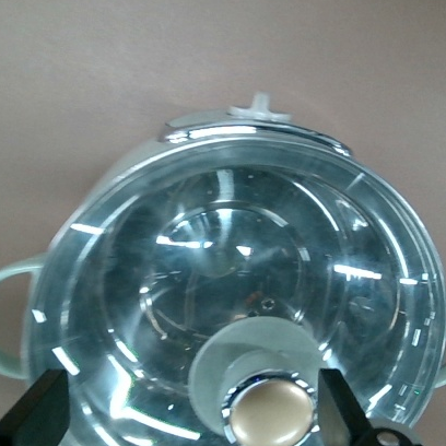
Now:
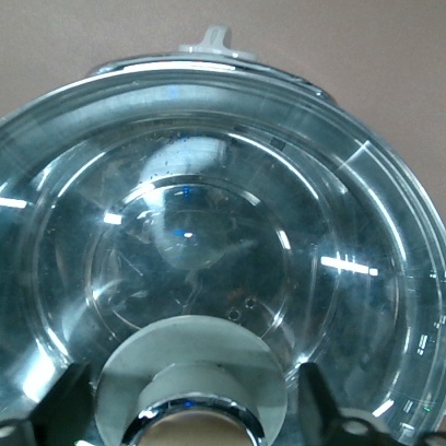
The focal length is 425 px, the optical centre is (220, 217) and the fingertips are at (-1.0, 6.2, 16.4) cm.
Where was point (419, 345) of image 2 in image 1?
[413, 338]
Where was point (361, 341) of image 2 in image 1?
[366, 333]
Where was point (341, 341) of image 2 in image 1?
[350, 333]
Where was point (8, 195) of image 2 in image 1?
[104, 226]
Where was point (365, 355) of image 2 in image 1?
[369, 345]
